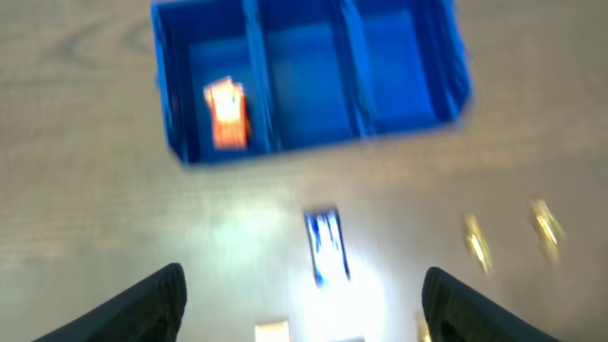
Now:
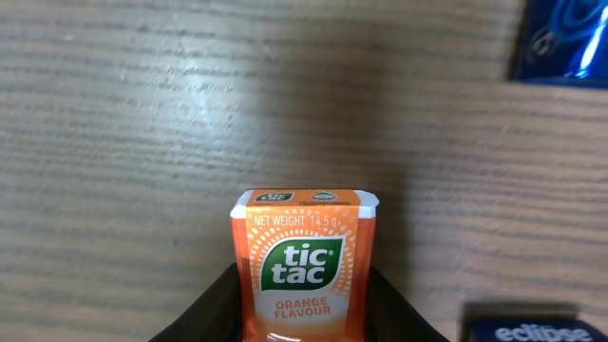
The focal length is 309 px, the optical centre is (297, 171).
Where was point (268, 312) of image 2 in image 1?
out of view
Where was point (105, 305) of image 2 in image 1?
out of view
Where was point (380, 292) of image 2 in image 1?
on the gripper
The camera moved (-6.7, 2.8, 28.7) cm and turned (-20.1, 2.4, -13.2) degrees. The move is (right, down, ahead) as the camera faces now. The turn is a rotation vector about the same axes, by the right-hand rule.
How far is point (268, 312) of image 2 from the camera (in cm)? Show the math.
Match in image 1: out of view, so can't triangulate
Estimated depth: about 8.2 cm
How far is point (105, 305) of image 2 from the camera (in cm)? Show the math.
Match in image 1: out of view, so can't triangulate
Estimated depth: about 10.1 cm
